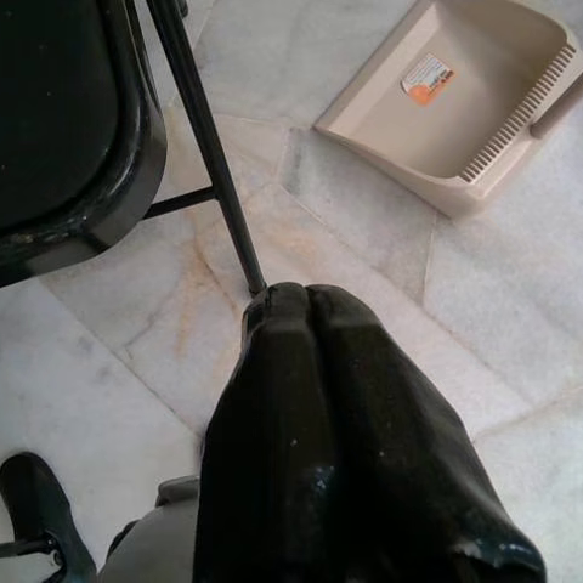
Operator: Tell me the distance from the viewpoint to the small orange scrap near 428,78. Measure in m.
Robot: 0.642
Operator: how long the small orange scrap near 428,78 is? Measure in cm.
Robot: 6.1
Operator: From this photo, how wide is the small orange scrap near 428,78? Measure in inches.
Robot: 1.7
